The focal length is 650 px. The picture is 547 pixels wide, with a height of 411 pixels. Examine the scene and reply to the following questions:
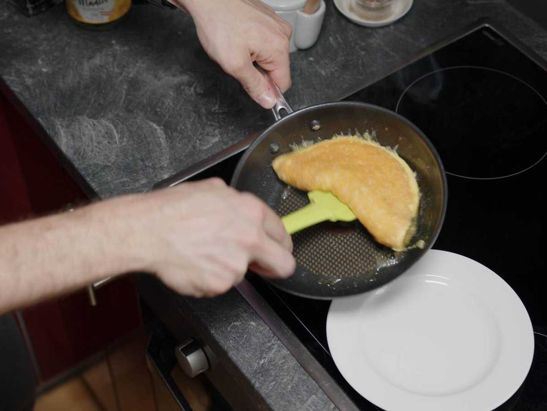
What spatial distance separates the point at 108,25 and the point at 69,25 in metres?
0.07

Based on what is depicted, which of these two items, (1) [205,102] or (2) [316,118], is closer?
(2) [316,118]

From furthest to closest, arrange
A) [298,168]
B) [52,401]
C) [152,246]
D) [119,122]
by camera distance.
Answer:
[52,401]
[119,122]
[298,168]
[152,246]

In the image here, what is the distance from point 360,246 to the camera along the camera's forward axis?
78 centimetres

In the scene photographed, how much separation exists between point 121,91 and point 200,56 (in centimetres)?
14

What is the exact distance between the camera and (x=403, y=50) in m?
1.06

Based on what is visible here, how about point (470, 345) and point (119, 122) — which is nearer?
point (470, 345)

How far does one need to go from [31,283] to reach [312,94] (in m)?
0.55

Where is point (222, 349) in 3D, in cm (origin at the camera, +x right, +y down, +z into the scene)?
(-6, 16, 74)

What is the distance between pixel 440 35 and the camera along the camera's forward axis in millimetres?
1081

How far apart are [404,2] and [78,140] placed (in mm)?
592

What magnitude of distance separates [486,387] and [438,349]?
7 centimetres

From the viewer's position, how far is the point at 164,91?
3.32 feet

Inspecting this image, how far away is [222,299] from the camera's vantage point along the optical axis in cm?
78

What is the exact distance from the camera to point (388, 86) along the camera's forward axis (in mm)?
985

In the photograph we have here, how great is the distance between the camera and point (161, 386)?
37.3 inches

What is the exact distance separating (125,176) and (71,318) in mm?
700

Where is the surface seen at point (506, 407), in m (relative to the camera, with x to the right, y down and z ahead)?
(0.25, 0.22, 0.69)

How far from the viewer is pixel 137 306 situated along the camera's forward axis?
1.34 metres

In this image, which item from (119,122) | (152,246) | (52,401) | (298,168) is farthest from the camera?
(52,401)

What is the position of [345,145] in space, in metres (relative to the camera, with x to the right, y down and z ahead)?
(0.09, -0.08, 0.84)

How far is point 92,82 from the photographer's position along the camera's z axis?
1.02 meters

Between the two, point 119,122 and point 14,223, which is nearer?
point 14,223
